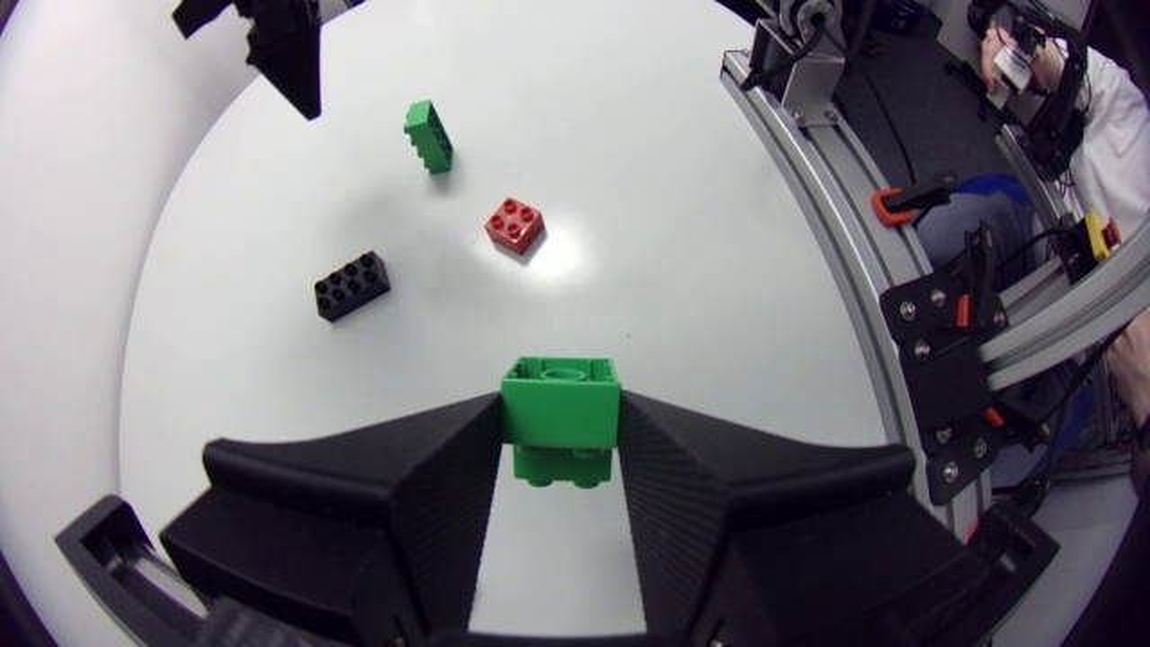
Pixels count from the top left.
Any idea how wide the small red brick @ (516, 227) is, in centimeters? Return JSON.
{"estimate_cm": 3.9}
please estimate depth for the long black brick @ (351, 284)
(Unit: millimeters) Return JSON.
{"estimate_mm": 296}
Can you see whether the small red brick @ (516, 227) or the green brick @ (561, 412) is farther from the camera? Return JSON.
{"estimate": "small red brick"}
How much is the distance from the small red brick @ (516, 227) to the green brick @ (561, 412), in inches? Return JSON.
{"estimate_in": 8.2}
